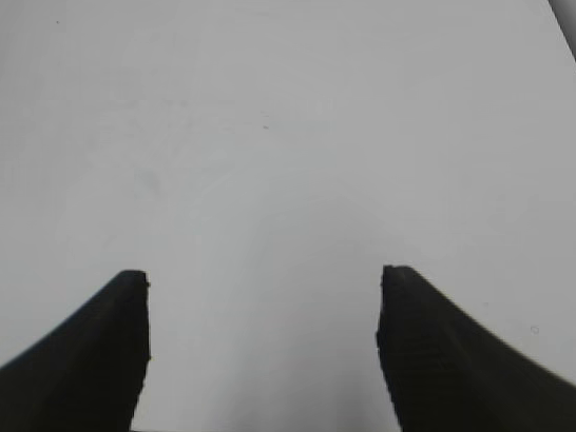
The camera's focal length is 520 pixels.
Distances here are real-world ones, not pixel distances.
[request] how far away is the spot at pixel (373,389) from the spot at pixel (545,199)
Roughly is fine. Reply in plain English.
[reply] Looks like 8 inches.
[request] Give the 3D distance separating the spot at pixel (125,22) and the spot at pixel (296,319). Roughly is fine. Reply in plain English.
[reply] roughly 14 inches
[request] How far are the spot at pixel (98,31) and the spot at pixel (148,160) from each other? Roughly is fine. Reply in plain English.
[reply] I get 7 inches.
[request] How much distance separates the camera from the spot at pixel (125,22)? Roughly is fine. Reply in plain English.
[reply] That's 20 inches.
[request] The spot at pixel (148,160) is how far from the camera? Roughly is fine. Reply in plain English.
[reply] Around 17 inches.
